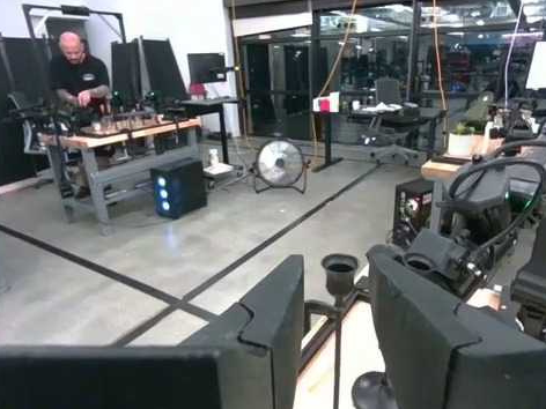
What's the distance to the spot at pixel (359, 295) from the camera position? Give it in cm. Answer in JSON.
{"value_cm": 71.9}

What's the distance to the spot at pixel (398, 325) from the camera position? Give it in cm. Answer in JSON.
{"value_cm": 8.0}

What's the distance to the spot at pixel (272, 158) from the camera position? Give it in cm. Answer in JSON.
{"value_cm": 345.6}

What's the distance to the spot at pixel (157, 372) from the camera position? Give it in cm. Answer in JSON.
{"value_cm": 3.6}

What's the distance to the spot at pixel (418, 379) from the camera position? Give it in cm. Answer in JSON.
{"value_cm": 6.9}

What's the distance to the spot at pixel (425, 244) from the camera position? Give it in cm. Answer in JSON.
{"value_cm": 39.5}

